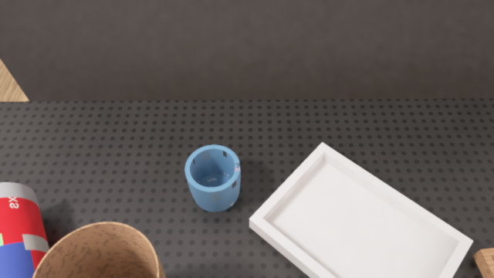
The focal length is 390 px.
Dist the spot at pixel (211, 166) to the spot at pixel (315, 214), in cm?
10

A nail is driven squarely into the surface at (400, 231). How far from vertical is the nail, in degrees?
0

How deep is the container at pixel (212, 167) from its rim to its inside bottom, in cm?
4

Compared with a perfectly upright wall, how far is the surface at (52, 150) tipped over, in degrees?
90

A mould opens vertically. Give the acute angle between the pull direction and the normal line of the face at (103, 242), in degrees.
87

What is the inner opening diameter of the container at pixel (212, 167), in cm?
4

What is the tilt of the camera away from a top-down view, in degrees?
36

